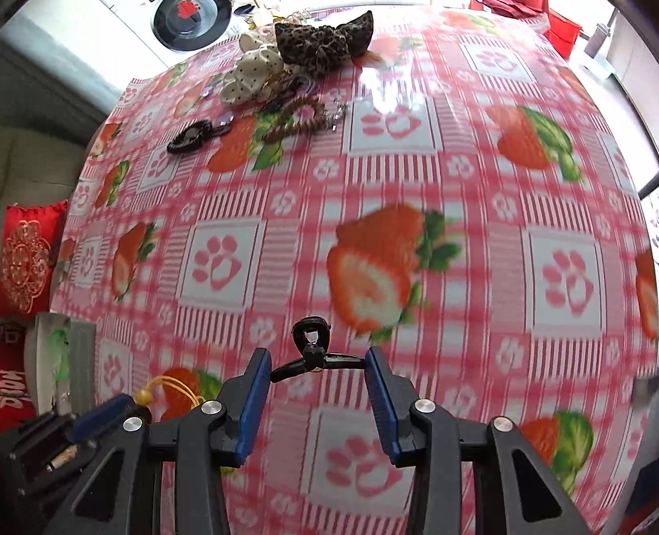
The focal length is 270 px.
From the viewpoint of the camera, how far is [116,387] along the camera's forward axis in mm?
193

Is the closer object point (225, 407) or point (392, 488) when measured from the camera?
point (225, 407)

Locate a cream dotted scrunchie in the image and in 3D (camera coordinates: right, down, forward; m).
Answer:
[253,73], at (-0.074, -0.202, 0.222)

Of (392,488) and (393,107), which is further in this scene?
(393,107)

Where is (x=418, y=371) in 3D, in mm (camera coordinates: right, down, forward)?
(51, 57, 139)

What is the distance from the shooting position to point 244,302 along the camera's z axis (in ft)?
0.589

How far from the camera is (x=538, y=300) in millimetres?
130

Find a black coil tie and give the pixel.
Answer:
(191, 137)

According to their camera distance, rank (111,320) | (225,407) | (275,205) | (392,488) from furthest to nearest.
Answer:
(111,320) → (275,205) → (392,488) → (225,407)

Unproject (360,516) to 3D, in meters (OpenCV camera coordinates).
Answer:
(0.022, 0.155, 0.118)

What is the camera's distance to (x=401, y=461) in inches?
2.37

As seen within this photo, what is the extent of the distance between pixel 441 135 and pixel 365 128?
59 mm

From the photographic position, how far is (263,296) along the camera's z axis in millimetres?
177

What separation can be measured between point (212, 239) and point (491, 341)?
209 millimetres

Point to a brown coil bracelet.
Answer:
(297, 119)

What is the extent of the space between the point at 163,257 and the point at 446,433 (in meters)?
0.245

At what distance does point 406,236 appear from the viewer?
0.535 ft

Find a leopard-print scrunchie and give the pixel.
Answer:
(324,40)

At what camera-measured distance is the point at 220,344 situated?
17.5 cm

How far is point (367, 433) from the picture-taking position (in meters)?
0.136

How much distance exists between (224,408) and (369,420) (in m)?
0.097
